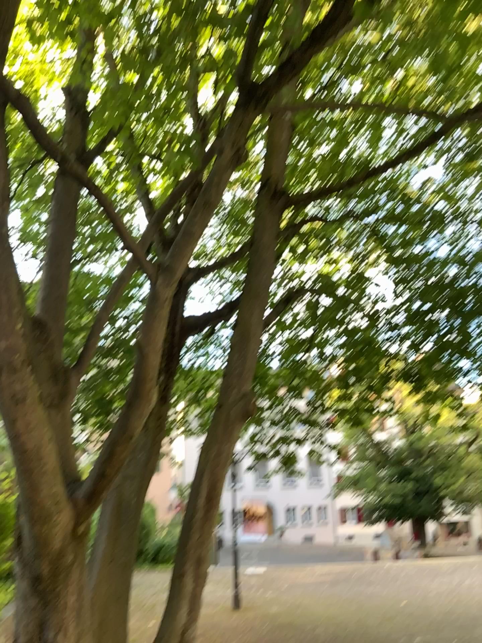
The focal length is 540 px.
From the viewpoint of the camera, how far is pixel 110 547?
3.48 metres

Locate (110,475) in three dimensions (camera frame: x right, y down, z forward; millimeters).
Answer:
(-746, 921, 3092)

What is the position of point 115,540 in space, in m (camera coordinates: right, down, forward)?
(-0.82, 1.48, 3.53)

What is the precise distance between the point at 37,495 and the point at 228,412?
1.35 metres

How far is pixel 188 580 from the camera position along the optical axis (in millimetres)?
3609

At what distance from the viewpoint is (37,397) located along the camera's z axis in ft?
8.87

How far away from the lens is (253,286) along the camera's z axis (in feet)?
13.1

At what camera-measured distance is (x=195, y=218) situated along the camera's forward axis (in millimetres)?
2773

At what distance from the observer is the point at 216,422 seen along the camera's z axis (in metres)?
3.78

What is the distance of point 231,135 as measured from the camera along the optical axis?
8.93 ft

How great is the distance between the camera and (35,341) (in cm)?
271

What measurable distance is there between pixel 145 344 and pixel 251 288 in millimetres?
1322

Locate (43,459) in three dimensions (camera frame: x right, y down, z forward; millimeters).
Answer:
(-1047, 769, 2848)

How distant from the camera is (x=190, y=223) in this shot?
2781mm

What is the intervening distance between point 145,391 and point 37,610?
1.61 meters
